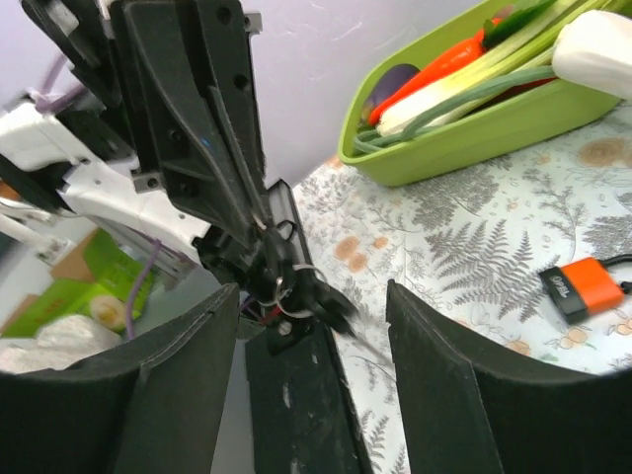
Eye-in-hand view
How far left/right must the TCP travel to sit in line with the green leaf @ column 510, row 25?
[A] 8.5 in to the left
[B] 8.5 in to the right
[B] 8.5 in to the right
